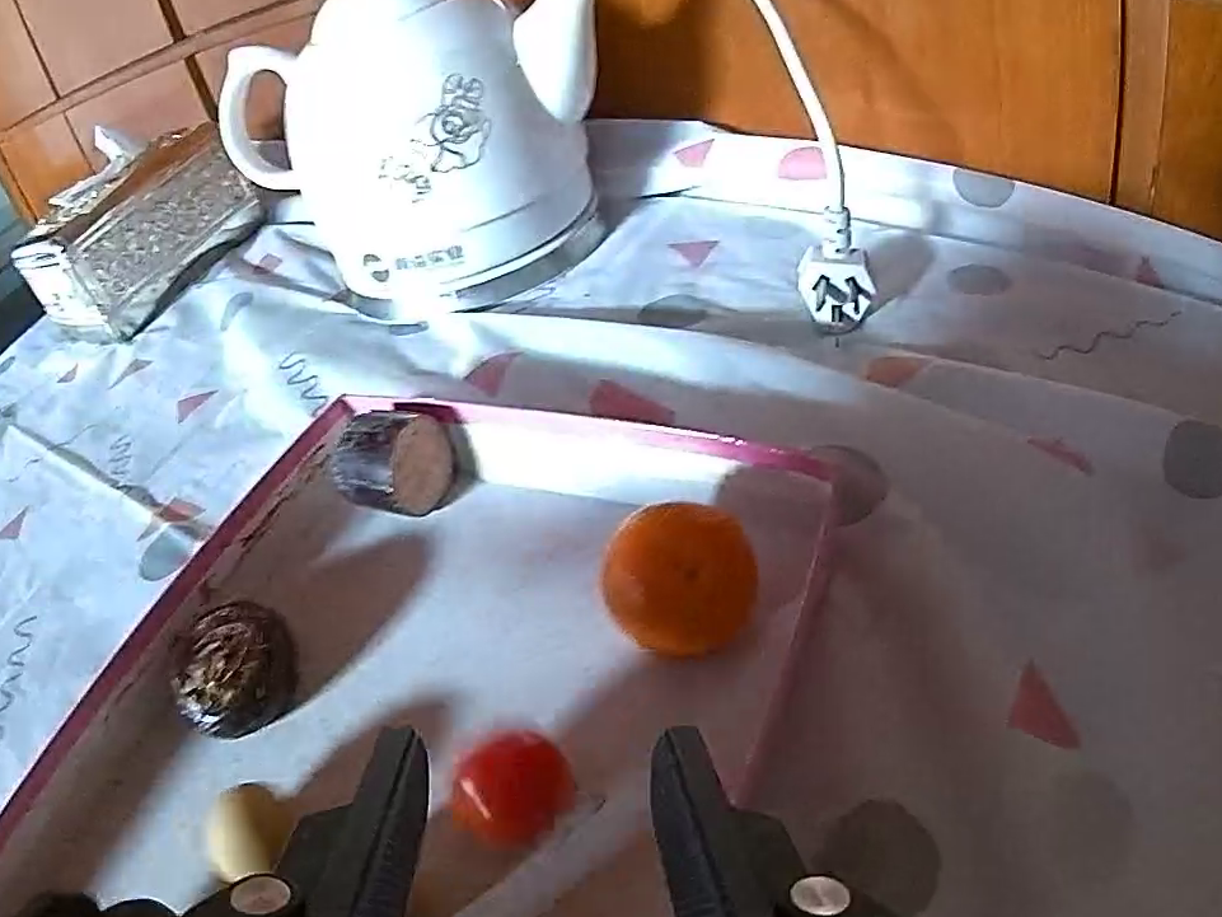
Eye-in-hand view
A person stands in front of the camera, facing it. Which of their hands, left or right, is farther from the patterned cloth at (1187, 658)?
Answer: right
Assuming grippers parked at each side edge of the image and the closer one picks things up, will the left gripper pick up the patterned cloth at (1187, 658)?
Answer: no
